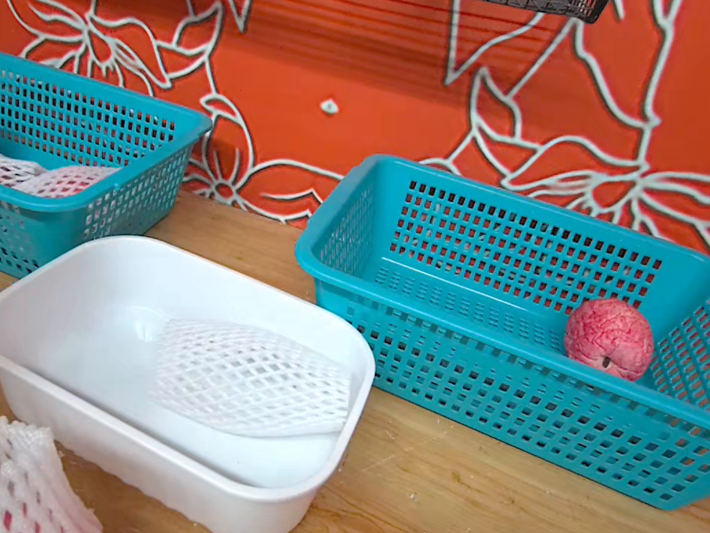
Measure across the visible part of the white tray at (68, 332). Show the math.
Physical span ≈ 16.6 cm
Edge pixels: (111, 473), (228, 269)
Span in pixels = sqrt((228 - 111)^2 + (473 - 269)^2) = 235 px
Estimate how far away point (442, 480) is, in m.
0.363
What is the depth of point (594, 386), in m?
0.323
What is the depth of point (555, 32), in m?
0.478
